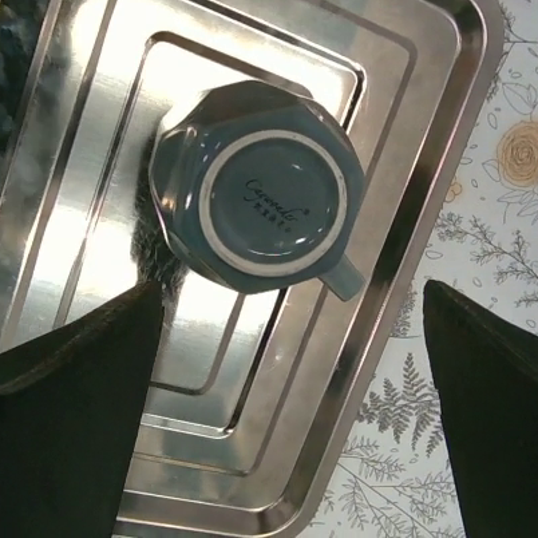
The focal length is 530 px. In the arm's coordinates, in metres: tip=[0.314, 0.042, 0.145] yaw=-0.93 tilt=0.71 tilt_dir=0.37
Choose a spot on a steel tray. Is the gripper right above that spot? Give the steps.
Steel tray: pixel (86, 15)
Where the gripper would land: (277, 270)
Offset right in the picture ~ -0.068 m
Offset up in the picture ~ 0.096 m
Picture right, in the arm's axes = (cos(yaw), sin(yaw)) = (cos(-0.93), sin(-0.93)) = (0.598, -0.802)
Picture up, in the arm's axes = (-sin(yaw), cos(yaw)) = (0.802, 0.598)
Move = offset right * picture right + offset up * picture up = -0.068 * (0.598, -0.802) + 0.096 * (0.802, 0.598) = (0.036, 0.112) m
New position = tip + move = (0.314, 0.042) + (0.036, 0.112) = (0.350, 0.154) m
Distance to move = sqrt(0.036**2 + 0.112**2) = 0.118 m
Lined up (within 0.02 m)? 0.118 >= 0.02, so no
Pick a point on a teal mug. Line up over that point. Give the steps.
Teal mug: pixel (258, 175)
Where the gripper would land: (277, 270)
Offset right in the picture ~ -0.006 m
Offset up in the picture ~ 0.031 m
Picture right, in the arm's axes = (cos(yaw), sin(yaw)) = (cos(-0.93), sin(-0.93)) = (0.598, -0.802)
Picture up, in the arm's axes = (-sin(yaw), cos(yaw)) = (0.802, 0.598)
Move = offset right * picture right + offset up * picture up = -0.006 * (0.598, -0.802) + 0.031 * (0.802, 0.598) = (0.021, 0.023) m
New position = tip + move = (0.314, 0.042) + (0.021, 0.023) = (0.335, 0.065) m
Distance to move = sqrt(0.021**2 + 0.023**2) = 0.031 m
Lined up before moving (within 0.02 m)? 0.031 >= 0.02, so no
